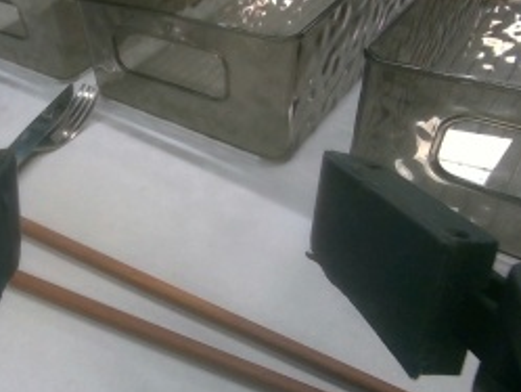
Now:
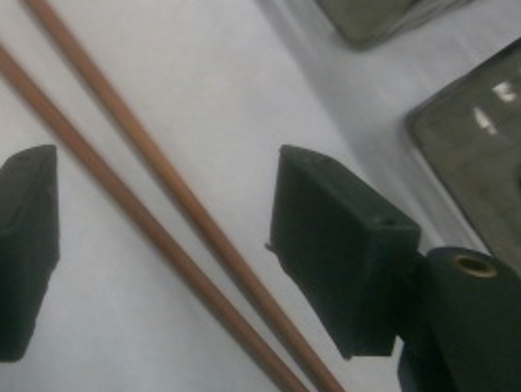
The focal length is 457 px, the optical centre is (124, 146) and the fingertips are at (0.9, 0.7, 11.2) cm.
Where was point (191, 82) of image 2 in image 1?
[176, 233]
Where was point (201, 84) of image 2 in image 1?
[185, 231]
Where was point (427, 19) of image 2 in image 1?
[316, 124]
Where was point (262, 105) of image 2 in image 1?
[239, 225]
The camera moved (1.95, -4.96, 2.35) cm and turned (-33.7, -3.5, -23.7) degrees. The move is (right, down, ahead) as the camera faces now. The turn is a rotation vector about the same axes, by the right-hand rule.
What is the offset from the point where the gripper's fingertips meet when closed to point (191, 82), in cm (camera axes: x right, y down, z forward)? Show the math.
Match in image 1: (176, 233)
Lens distortion: small
Without the rotation = (176, 233) rotated by (33.7, 3.5, 23.7) degrees = (225, -18)
Parallax in y = -18 - 82 = -100 px
Pixels from centre = -18 - 146 = -164 px
Depth = (focal length * move down - pixels from centre * move ahead) / parallax = (457 * (-4.96) - (-164) * 2.35) / (-100) = (-2266.72 - (-385.4)) / (-100) = -1881.32 / (-100) = 18.8 cm
Right of the camera = (x - centre x) * depth / focal length = (191 - 124) * 18.8 / 457 = 2.8 cm
Down from the camera = (y - centre y) * depth / focal length = (82 - 146) * 18.8 / 457 = -2.6 cm
Offset = (right, down, depth) - fingertips = (2.8, -2.6, 18.8) - (0.9, 0.7, 11.2) = (1.9, -3.3, 7.6) cm
Is that point where the fingertips would close? no
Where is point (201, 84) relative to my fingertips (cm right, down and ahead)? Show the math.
Match in image 1: (185, 231)
Lens distortion: small
Without the rotation = (185, 231) rotated by (33.7, 3.5, 23.7) degrees = (234, -16)
Parallax in y = -16 - 84 = -100 px
Pixels from centre = -16 - 146 = -162 px
Depth = (focal length * move down - pixels from centre * move ahead) / parallax = (457 * (-4.96) - (-162) * 2.35) / (-100) = (-2266.72 - (-380.7)) / (-100) = -1886.02 / (-100) = 18.9 cm
Right of the camera = (x - centre x) * depth / focal length = (201 - 124) * 18.9 / 457 = 3.2 cm
Down from the camera = (y - centre y) * depth / focal length = (84 - 146) * 18.9 / 457 = -2.6 cm
Offset = (right, down, depth) - fingertips = (3.2, -2.6, 18.9) - (0.9, 0.7, 11.2) = (2.3, -3.3, 7.7) cm
Is that point where the fingertips would close? no
